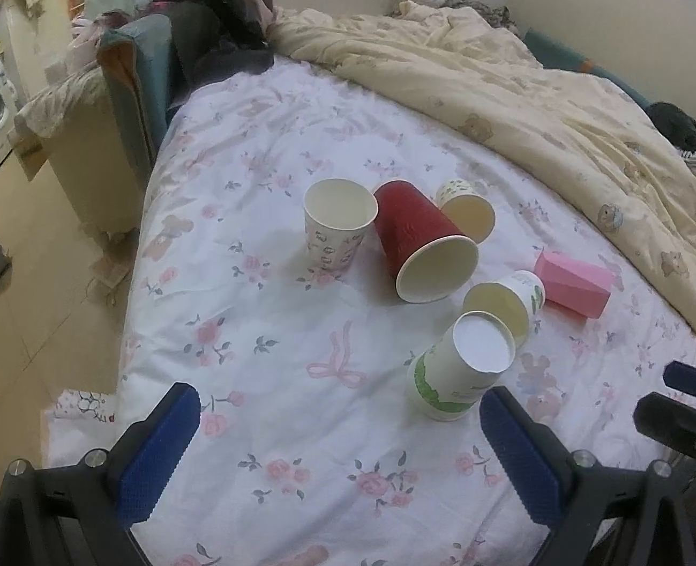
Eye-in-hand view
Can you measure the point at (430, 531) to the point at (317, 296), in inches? 9.1 inches
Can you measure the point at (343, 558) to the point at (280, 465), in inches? 3.3 inches
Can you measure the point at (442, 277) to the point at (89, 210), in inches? 37.2 inches
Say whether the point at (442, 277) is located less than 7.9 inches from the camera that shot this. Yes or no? No
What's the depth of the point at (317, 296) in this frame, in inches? 12.4 inches
